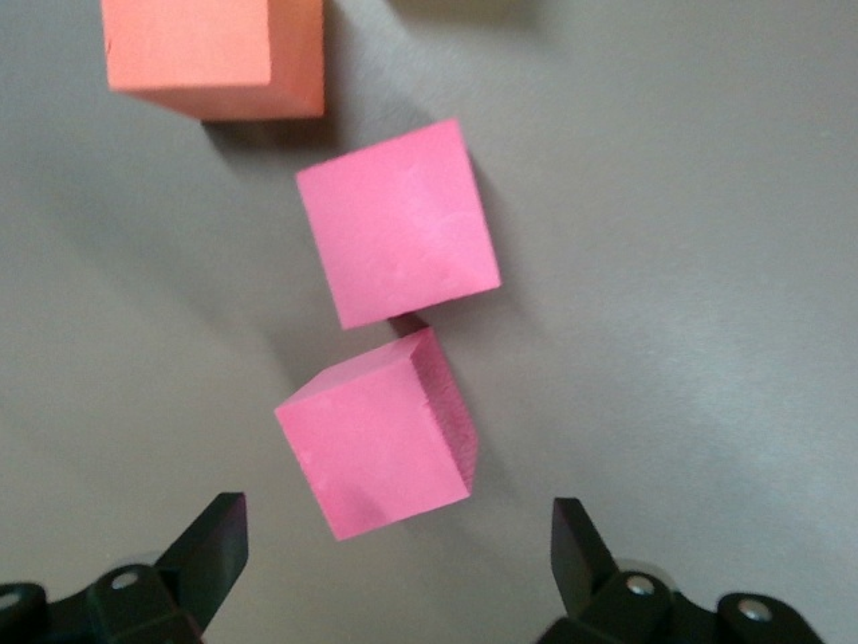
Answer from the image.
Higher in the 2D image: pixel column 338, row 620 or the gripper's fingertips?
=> The gripper's fingertips.
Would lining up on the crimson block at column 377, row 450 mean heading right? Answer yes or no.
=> No.
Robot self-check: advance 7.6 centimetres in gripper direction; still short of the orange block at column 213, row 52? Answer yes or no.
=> No.
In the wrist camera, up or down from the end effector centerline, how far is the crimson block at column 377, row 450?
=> 1.1 centimetres up.
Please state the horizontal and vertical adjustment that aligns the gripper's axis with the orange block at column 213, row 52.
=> 6.7 centimetres left, 15.7 centimetres up.
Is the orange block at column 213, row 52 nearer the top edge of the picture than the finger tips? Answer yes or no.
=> Yes.
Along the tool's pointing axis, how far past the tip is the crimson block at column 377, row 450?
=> 3.8 centimetres.
